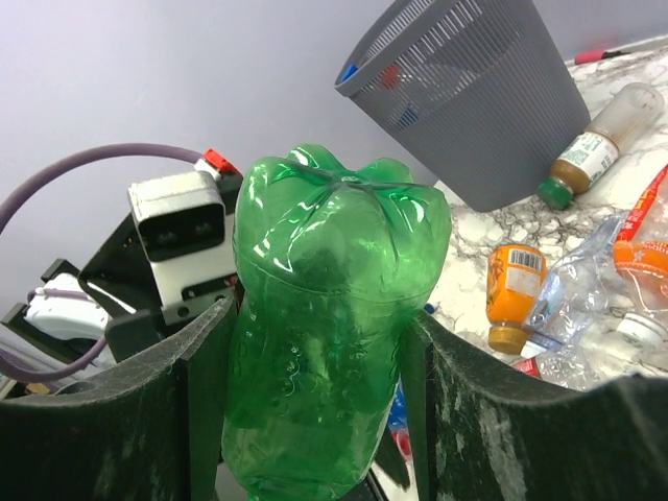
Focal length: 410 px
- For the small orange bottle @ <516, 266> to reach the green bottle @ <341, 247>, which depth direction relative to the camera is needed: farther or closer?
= closer
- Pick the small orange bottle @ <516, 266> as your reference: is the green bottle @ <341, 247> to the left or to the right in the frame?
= left
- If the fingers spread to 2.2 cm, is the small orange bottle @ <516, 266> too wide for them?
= Yes.
